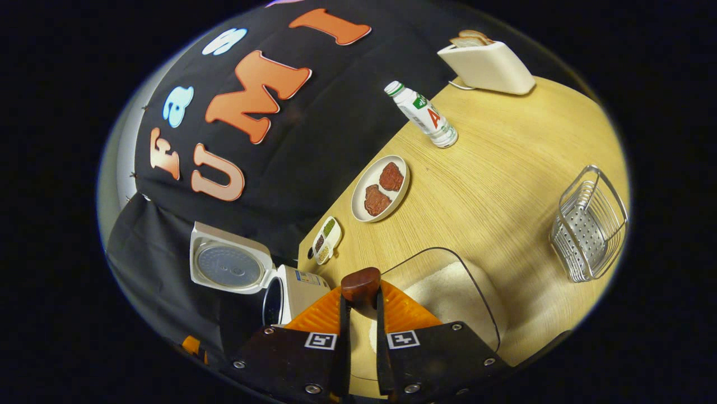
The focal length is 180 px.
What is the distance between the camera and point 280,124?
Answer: about 54.4 centimetres
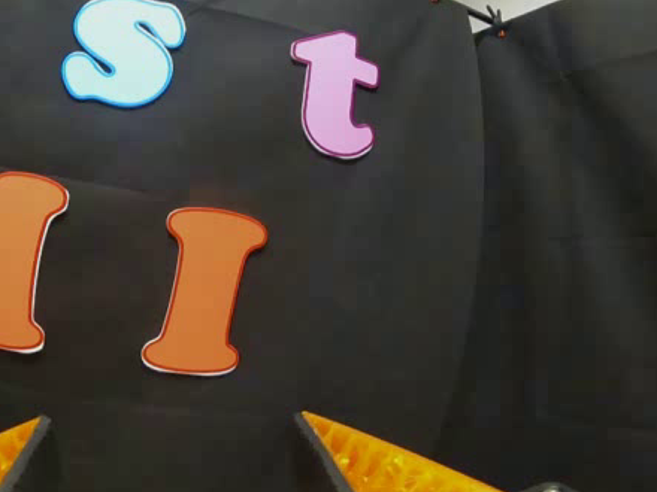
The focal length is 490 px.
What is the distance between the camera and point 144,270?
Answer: about 69.5 centimetres
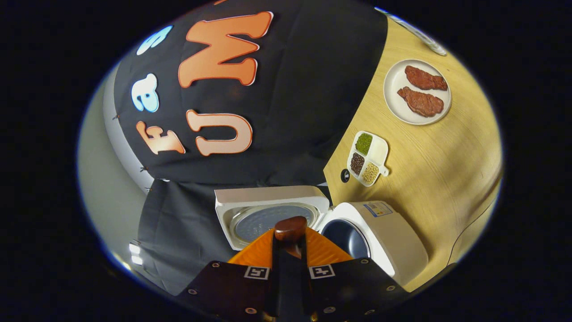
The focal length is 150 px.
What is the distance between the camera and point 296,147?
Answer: about 74.0 centimetres
